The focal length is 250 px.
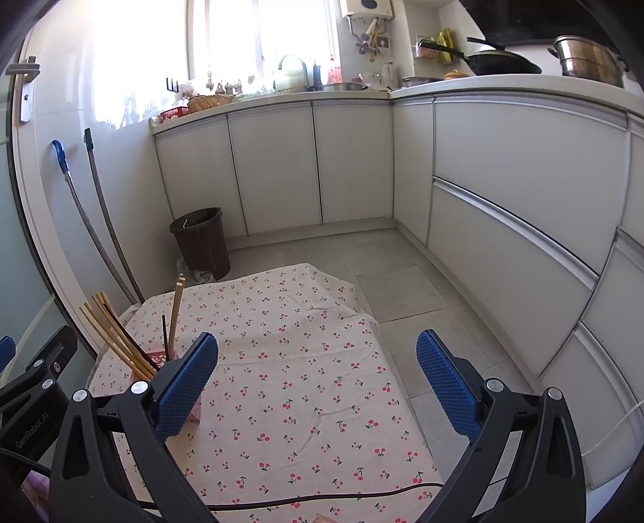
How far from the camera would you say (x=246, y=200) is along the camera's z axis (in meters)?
1.19

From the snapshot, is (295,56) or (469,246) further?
(295,56)

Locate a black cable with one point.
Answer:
[306,498]

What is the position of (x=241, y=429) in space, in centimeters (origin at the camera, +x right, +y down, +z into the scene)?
(-11.0, 23.6, 28.8)

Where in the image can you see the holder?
[159,358]

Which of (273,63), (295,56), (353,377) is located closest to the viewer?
(353,377)

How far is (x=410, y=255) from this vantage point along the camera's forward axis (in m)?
1.15

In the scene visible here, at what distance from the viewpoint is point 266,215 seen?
1248mm

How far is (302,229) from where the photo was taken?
1322mm

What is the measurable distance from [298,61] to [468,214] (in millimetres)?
1319

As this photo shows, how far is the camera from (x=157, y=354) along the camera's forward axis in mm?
298

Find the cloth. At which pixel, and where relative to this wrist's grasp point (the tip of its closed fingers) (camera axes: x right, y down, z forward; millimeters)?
(306, 362), offset (-20, 125, 263)

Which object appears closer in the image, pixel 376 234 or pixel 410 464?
pixel 410 464

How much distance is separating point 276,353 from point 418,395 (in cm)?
41.2

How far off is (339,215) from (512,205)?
2.999ft

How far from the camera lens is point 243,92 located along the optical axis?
4.426ft

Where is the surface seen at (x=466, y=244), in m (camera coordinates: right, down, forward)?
(0.506, -0.072, 0.735)

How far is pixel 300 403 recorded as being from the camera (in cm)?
32.6

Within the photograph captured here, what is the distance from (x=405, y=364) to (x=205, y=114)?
1.29 metres

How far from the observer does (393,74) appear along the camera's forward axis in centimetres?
122.2
